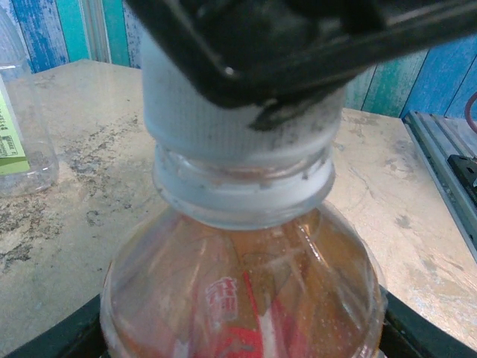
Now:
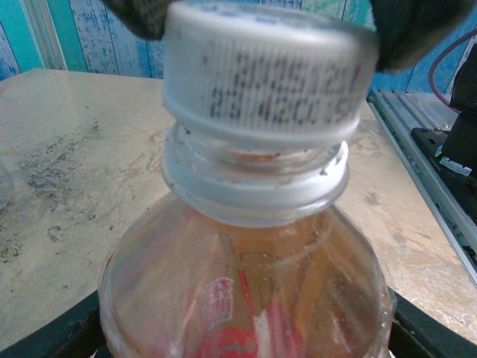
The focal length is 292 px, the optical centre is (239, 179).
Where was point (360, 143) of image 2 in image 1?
[394, 164]
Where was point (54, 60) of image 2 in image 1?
[101, 52]
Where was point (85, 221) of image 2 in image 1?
[121, 210]
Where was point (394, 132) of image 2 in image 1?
[430, 156]
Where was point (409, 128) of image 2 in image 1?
[446, 154]
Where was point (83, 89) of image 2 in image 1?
[125, 83]
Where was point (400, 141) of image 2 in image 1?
[435, 166]
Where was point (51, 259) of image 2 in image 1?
[88, 242]
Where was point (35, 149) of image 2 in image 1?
[78, 135]
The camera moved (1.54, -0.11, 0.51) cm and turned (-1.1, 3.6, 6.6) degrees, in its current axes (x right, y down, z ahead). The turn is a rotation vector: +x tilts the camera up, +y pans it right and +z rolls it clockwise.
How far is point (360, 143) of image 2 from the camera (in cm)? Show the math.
In image 1: (394, 164)
Lens distortion: small
With the camera's turn undone = (394, 164) rotated by (1.1, -3.6, -6.6) degrees = (369, 143)
Parallax in x = 369 − 360 = 9 px, too small to triangulate
Depth by eye ≈ 41.6 cm
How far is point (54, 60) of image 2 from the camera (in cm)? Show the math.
In image 1: (101, 52)
Lens distortion: small
With the camera's turn undone = (101, 52) rotated by (1.1, -3.6, -6.6) degrees = (62, 59)
Parallax in x = 62 − 54 = 8 px, too small to triangulate
Depth by eye ≈ 67.0 cm
